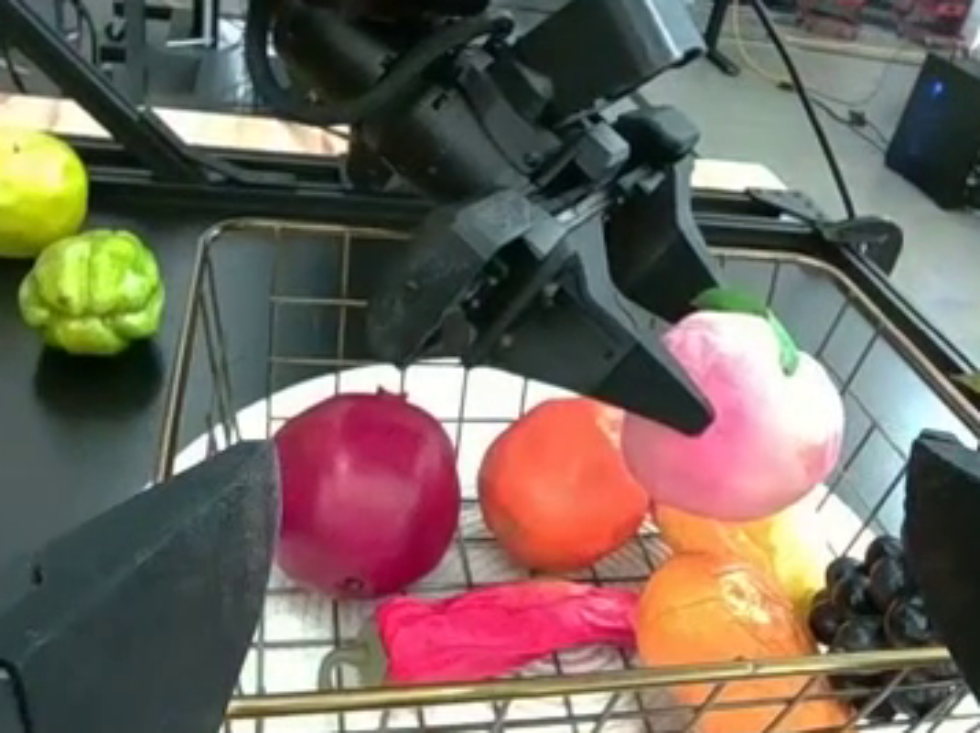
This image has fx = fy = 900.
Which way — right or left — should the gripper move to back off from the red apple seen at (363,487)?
right
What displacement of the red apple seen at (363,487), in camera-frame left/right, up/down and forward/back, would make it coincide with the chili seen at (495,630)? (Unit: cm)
right: 4.8cm, down: 5.4cm, forward: 0.6cm
